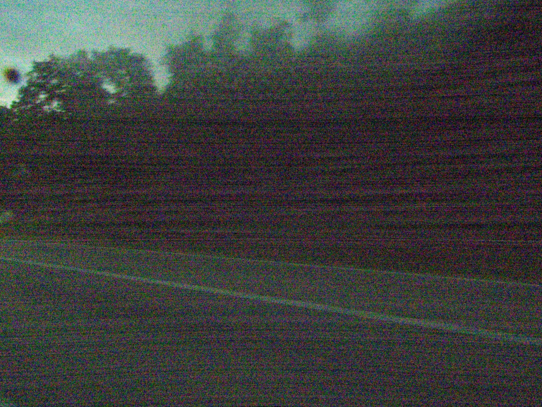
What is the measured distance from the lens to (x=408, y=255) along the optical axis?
9.39 metres

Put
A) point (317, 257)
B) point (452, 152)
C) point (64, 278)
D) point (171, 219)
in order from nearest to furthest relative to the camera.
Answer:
point (64, 278), point (317, 257), point (452, 152), point (171, 219)

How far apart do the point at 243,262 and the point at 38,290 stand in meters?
5.18

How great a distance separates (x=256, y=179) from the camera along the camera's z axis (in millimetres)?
16590

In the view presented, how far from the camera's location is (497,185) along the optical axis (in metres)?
11.5

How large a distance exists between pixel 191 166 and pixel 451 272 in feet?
48.3

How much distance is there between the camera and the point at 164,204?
19.8m

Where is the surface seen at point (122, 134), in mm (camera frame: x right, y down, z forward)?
(-10495, -4640, 23303)

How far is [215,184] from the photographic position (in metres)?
18.0

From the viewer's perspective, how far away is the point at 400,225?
12.8m

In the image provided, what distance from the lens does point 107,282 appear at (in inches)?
279

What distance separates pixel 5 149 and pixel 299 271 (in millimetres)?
38550

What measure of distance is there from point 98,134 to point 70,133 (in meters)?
4.62

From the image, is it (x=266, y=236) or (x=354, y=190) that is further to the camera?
(x=354, y=190)

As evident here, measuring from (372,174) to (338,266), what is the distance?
5730mm

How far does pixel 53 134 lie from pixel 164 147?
15.7 meters

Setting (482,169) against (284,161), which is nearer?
(482,169)

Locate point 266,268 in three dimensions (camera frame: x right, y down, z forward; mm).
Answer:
(-126, 1687, 8953)

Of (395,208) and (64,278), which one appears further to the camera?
(395,208)

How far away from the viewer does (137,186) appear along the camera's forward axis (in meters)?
21.5

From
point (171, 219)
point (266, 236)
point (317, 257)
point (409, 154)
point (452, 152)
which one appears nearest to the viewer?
point (317, 257)

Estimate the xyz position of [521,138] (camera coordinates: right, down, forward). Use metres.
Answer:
(8.35, -2.06, 11.29)

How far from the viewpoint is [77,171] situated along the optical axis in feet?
83.0
